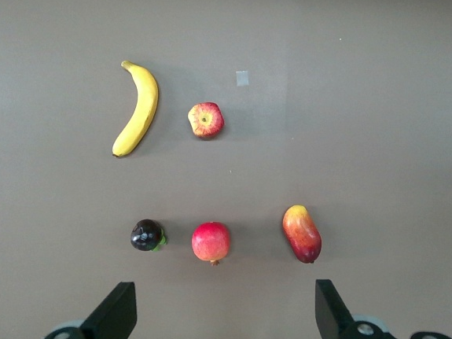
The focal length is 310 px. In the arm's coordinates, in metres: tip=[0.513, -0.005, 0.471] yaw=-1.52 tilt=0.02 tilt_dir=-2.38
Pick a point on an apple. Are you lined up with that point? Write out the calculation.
Apple: at (205, 116)
Where the gripper would land: (239, 179)
Error right in the picture ≈ -0.061 m
Error up in the picture ≈ 0.127 m
Picture right, in the arm's axes = (cos(yaw), sin(yaw)) = (cos(-1.52), sin(-1.52)) = (0.051, -0.999)
Picture up, in the arm's axes = (-sin(yaw), cos(yaw)) = (0.999, 0.051)
Move = error right × picture right + error up × picture up = -0.061 × (0.051, -0.999) + 0.127 × (0.999, 0.051) = (0.124, 0.067) m
Goal = tip + move = (0.513, -0.005) + (0.124, 0.067) = (0.637, 0.062) m
Distance to move = √(0.124² + 0.067²) = 0.141 m
Lined up (within 0.02 m)? 0.141 ≥ 0.02, so no
